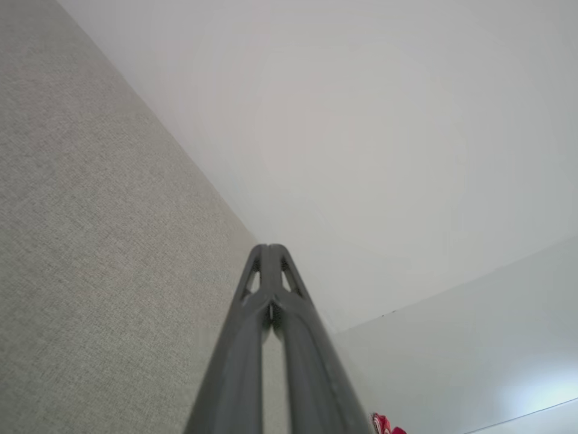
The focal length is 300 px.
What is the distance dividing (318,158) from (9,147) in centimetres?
51.5

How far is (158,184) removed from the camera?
1.017 feet

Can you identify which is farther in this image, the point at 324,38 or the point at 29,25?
the point at 324,38

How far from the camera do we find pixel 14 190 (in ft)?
0.567

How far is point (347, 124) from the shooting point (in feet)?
1.954

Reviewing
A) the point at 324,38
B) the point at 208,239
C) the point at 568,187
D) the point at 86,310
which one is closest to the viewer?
the point at 86,310

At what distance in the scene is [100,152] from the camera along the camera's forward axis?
25.7cm

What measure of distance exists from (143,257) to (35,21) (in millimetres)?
281

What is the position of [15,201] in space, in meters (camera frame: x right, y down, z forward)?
(-0.172, -0.010, 0.170)

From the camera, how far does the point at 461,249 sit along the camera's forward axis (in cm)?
75.3

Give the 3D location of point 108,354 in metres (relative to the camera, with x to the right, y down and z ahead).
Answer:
(-0.115, 0.088, 0.174)

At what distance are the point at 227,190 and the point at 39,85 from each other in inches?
16.67

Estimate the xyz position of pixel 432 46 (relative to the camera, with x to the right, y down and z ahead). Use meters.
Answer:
(0.249, -0.296, 0.527)

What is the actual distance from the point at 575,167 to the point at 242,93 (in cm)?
71.2

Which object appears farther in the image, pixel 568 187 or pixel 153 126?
pixel 568 187

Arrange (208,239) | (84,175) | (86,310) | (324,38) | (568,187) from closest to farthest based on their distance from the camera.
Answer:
(86,310), (84,175), (208,239), (324,38), (568,187)

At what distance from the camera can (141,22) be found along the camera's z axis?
0.496m

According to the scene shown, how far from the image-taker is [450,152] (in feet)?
2.055

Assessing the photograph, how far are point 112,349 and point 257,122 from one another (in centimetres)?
49.3

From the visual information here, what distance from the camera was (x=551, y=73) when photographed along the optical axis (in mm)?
531

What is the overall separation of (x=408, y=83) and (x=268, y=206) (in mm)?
367

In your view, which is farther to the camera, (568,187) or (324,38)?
(568,187)

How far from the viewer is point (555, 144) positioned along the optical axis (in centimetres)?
60.4
